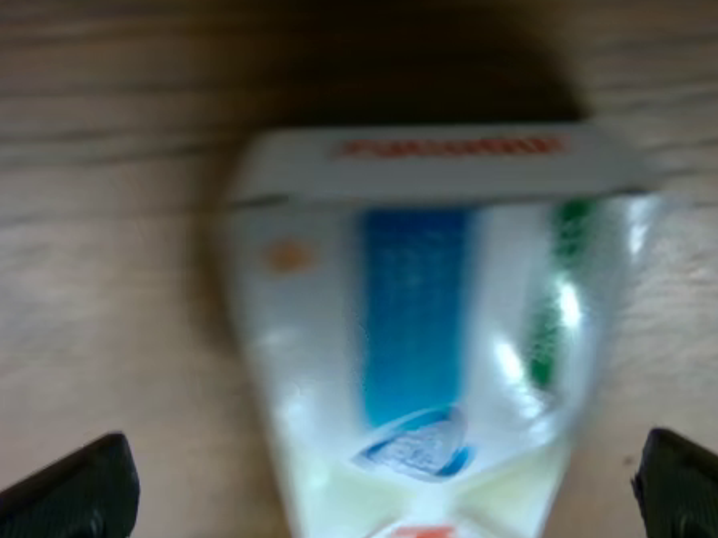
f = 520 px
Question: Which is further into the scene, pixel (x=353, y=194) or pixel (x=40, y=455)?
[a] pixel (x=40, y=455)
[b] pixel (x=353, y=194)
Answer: a

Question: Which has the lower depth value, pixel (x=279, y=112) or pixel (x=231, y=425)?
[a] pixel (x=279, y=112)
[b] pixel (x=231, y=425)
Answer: a

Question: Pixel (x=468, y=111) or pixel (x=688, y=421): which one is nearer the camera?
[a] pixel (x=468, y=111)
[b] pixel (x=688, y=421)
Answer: a

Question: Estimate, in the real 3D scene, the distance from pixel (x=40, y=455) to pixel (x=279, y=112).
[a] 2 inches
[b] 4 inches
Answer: b

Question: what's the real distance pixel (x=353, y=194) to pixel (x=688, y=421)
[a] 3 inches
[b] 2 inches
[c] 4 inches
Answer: c

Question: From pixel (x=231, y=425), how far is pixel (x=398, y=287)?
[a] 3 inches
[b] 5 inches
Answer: a

